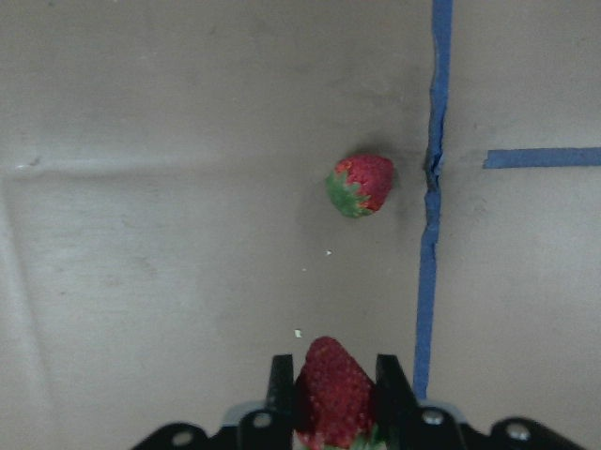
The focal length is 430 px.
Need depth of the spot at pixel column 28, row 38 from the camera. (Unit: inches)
The depth is 8.3in.
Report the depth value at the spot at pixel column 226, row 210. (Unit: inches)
9.5in or so.
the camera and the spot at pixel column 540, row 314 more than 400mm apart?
Nope
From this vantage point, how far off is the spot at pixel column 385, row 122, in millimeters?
It's 230mm away.
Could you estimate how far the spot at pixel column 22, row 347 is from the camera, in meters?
0.261m or so.
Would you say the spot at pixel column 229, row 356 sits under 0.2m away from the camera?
Nope
